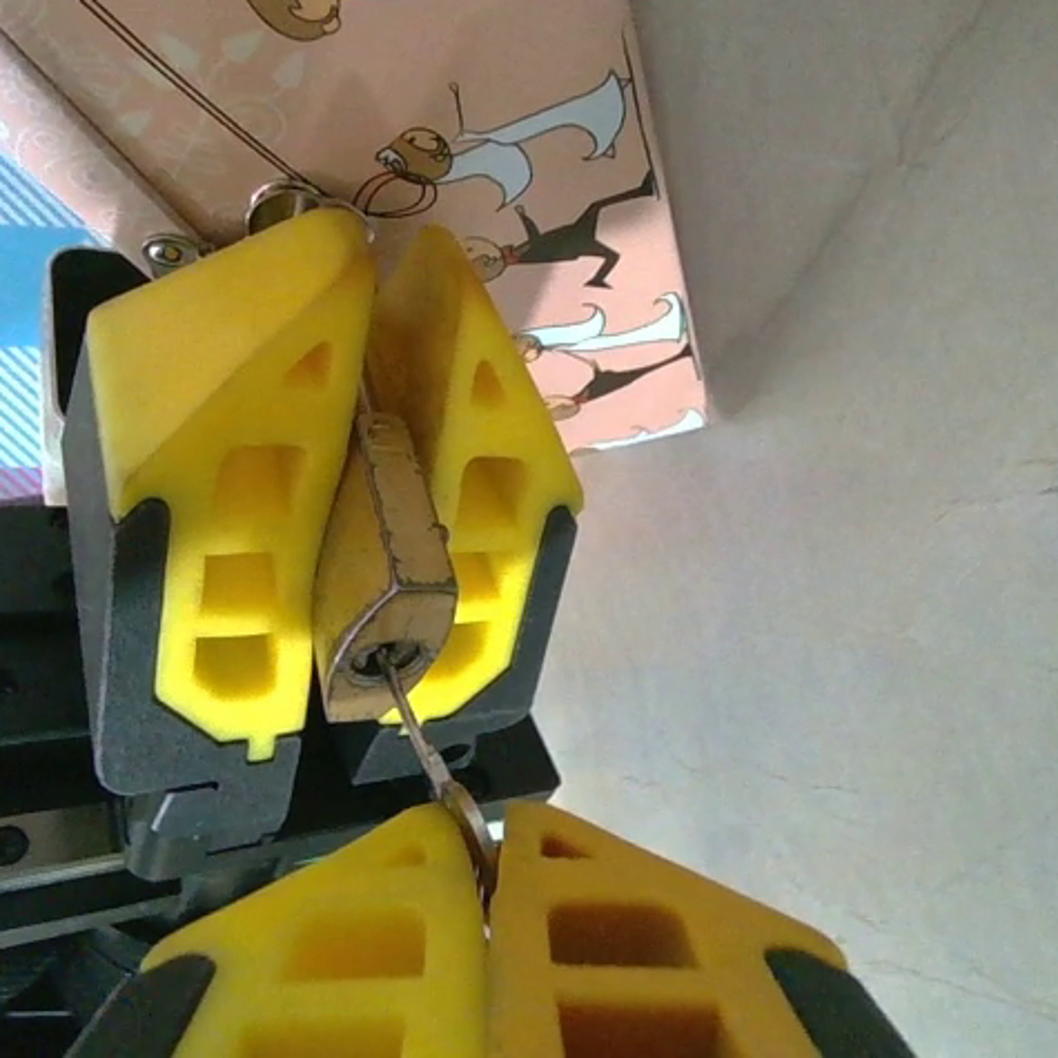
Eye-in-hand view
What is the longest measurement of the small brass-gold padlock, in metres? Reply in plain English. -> around 0.037 m
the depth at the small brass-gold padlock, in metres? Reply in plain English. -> 0.094 m or so.
